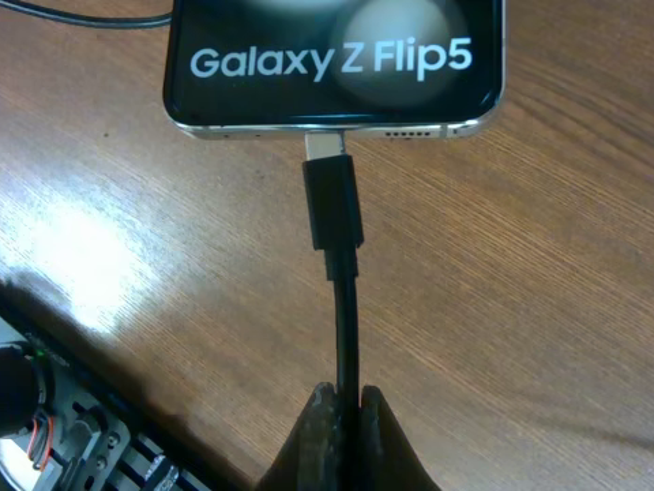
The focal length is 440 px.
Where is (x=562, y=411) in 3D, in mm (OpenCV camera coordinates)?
(147, 104, 266)

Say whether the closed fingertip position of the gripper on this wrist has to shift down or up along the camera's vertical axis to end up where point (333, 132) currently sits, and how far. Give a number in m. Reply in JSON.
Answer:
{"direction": "up", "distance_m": 0.057}

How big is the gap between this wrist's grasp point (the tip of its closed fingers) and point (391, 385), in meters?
0.214

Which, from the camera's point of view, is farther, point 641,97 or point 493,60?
point 641,97

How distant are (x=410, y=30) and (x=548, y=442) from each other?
0.275 meters

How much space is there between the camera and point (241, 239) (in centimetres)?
33.5

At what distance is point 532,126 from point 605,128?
0.045 m

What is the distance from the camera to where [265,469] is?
318 mm

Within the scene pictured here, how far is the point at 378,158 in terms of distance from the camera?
12.22 inches

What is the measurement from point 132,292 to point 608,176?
352mm

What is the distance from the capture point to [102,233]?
0.370m

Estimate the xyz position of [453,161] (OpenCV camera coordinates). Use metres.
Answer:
(0.086, -0.057, 0.295)

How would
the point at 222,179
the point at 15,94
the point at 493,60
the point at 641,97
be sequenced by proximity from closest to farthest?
the point at 493,60
the point at 641,97
the point at 222,179
the point at 15,94

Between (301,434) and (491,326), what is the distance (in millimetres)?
240

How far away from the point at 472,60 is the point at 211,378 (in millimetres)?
307

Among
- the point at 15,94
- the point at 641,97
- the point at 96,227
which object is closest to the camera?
the point at 641,97

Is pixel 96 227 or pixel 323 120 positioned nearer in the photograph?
pixel 323 120

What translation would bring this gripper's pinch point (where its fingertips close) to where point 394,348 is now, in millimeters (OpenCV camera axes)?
(40, 35, 203)

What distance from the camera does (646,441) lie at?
0.252 metres

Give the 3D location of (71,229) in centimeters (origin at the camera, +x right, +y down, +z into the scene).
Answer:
(-21.1, -1.3, 37.9)

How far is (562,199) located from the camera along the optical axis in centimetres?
27.4

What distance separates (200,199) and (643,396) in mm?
328

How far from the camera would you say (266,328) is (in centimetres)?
32.5

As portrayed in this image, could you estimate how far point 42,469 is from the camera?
32.8 cm

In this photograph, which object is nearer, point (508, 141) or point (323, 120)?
point (323, 120)

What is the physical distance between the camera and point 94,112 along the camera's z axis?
381mm

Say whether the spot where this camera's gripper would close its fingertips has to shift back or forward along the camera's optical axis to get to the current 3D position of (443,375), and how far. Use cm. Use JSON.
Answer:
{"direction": "forward", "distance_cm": 19.3}
